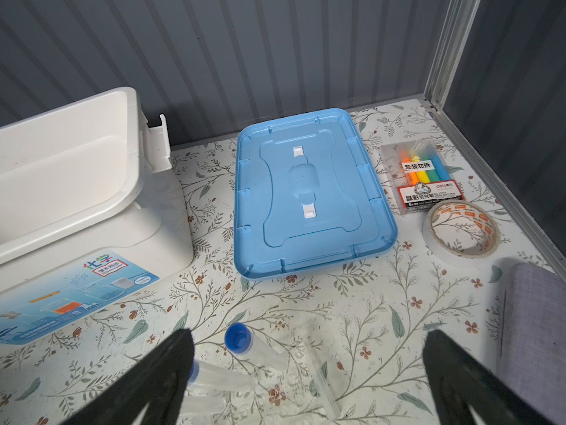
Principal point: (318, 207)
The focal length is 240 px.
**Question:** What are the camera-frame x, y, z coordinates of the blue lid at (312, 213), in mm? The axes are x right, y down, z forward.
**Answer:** [7, 10, 389]

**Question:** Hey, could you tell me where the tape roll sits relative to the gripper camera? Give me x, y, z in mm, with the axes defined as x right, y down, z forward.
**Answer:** [223, 37, 347]

